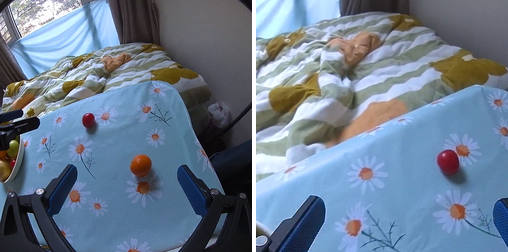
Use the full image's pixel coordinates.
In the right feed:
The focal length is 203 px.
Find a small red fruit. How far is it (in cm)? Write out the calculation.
Pixel: (447, 162)
Edge pixels: (442, 151), (455, 174)
Apparent size = √((455 − 442)² + (174 − 151)²) = 26 px
Real size ≈ 3.7 cm
Depth = focal length × real size ÷ apparent size = 203 × 3.7 ÷ 26 = 28.9 cm
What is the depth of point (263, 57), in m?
0.692
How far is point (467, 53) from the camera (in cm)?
65.5
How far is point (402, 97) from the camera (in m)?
0.565
